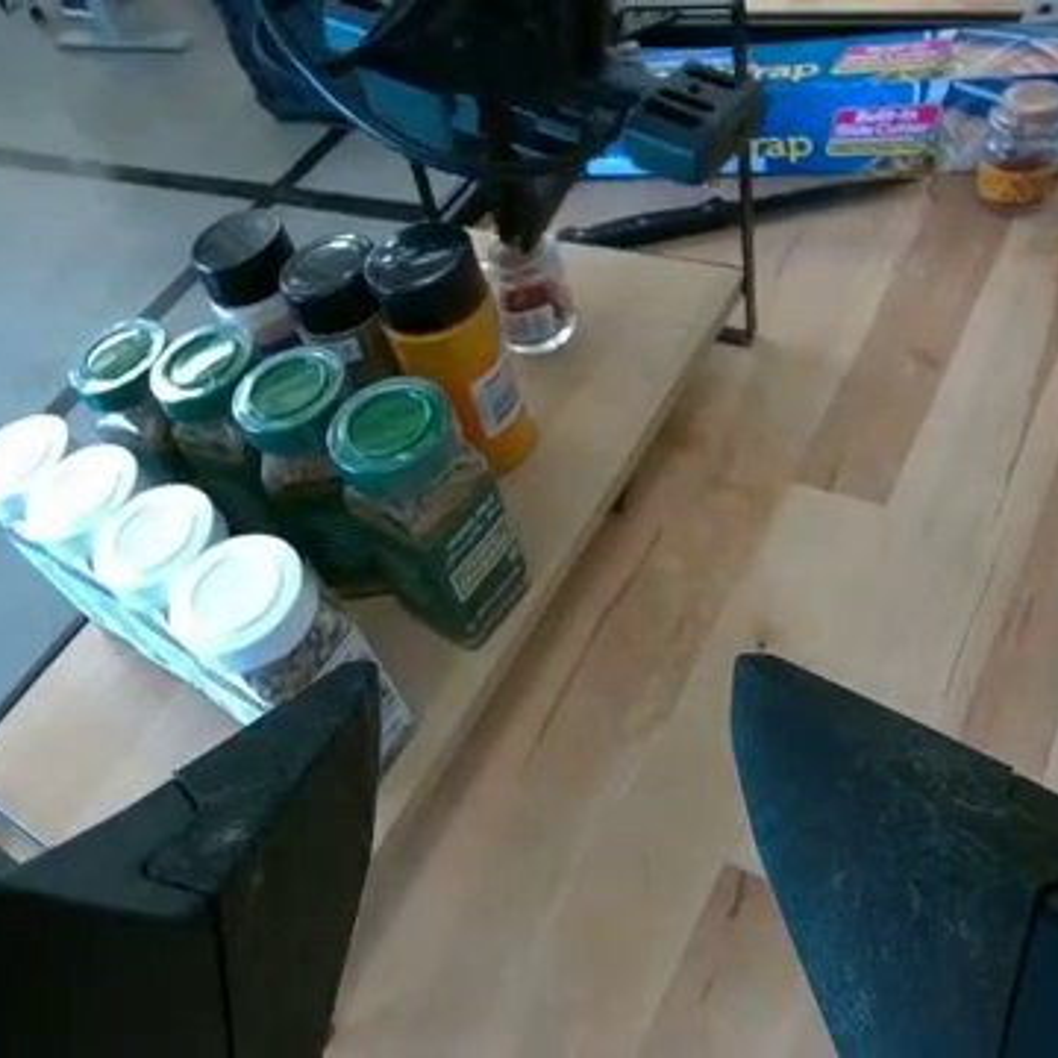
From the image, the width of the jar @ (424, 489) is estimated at 4.8 cm.
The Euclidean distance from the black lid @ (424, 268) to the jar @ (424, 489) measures 9.9 cm.
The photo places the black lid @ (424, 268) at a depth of 36.7 cm.
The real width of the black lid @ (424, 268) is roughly 4.1 cm.
